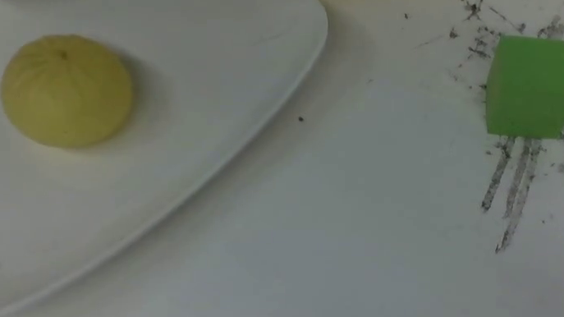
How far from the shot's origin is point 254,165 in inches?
14.05

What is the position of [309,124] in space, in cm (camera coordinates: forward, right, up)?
(37.0, 1.3, 1.7)

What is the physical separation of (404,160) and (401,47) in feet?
0.24

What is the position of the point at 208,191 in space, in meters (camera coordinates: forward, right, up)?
(0.350, -0.034, -0.016)

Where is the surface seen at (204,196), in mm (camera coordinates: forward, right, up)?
(348, -36, -18)

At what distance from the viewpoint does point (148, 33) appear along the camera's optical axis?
0.40 meters

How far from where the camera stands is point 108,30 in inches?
15.73

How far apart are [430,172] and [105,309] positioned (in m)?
0.16

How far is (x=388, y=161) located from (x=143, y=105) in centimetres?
12.3

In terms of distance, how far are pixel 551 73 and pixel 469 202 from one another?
0.07 metres

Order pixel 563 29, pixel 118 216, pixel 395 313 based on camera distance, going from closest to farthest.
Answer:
pixel 395 313 < pixel 118 216 < pixel 563 29

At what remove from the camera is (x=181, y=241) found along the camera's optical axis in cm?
33.5

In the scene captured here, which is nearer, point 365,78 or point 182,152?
point 182,152

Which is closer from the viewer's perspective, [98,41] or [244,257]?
[244,257]

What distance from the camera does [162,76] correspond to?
381 millimetres

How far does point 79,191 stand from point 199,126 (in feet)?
0.21

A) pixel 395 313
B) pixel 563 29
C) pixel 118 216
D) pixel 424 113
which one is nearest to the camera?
pixel 395 313

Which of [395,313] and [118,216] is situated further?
[118,216]

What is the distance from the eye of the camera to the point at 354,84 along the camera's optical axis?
1.255 feet

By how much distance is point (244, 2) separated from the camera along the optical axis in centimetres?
40.3

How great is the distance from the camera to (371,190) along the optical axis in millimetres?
347

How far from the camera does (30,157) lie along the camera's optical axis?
1.175 feet

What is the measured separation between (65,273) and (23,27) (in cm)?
14.8
